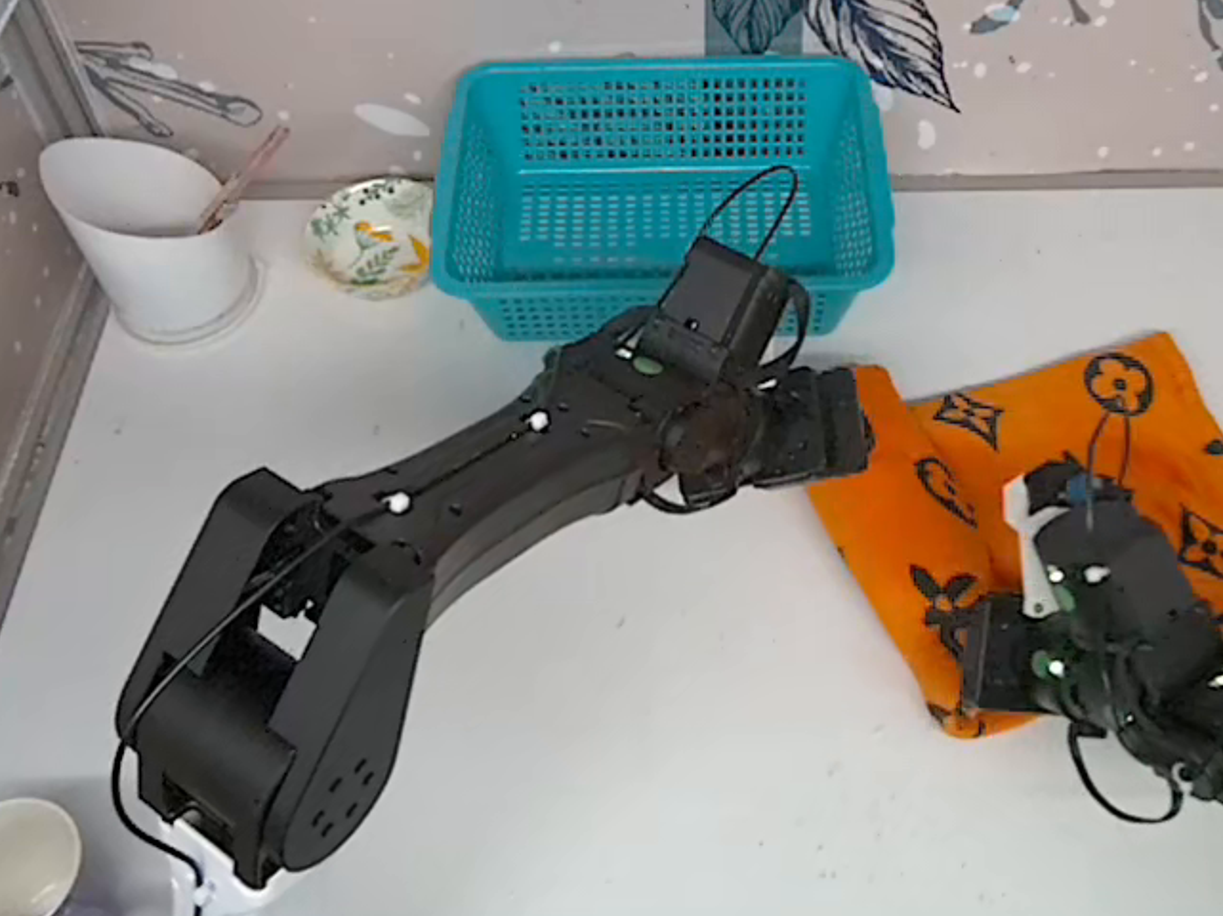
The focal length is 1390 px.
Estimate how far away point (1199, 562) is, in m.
0.98
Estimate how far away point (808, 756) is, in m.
0.91
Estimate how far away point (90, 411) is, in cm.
111.1
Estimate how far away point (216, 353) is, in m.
1.13
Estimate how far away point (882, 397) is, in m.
1.02
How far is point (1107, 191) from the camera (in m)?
1.25
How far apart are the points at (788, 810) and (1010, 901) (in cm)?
14.5
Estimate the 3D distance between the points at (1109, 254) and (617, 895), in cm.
66.9
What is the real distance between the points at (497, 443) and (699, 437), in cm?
14.1
